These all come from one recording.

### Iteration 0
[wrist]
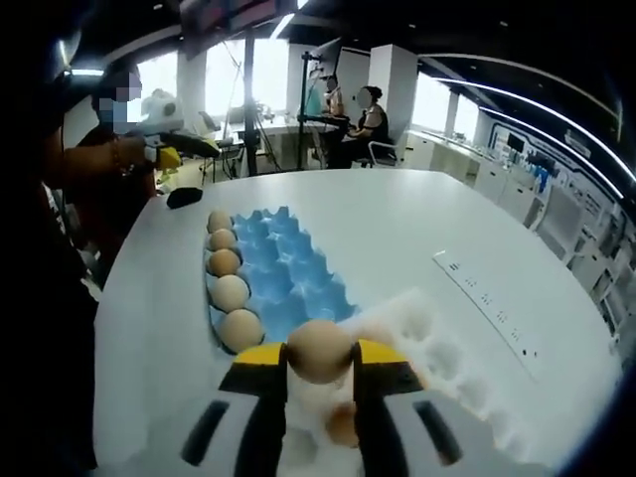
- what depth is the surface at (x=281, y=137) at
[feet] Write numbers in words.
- seven feet
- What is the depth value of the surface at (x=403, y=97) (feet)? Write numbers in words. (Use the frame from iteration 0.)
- ten feet

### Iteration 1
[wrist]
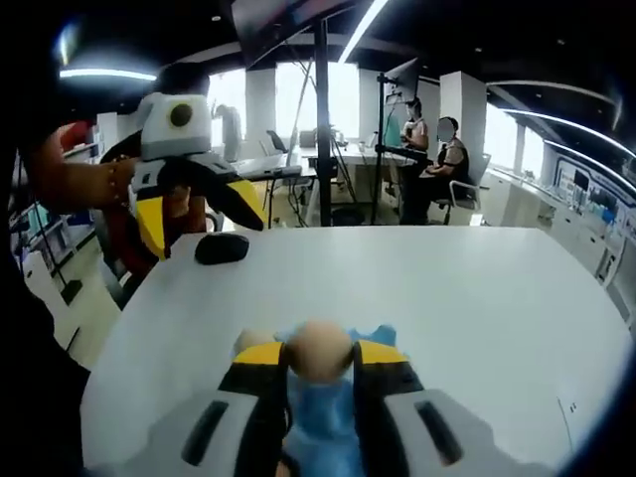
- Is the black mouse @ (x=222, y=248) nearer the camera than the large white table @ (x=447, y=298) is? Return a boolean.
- false
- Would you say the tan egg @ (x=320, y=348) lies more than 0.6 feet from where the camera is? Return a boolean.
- false
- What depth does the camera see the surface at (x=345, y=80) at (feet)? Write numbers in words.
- ten feet
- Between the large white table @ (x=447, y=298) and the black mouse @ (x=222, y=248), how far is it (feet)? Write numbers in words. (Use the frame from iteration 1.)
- one foot
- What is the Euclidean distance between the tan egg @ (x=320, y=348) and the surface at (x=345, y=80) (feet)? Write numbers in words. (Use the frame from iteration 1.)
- fifteen feet
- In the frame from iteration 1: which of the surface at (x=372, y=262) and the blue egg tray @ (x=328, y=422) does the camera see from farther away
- the surface at (x=372, y=262)
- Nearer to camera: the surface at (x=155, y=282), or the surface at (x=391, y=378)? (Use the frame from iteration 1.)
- the surface at (x=391, y=378)
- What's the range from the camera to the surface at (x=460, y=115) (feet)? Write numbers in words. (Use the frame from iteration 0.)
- fourteen feet
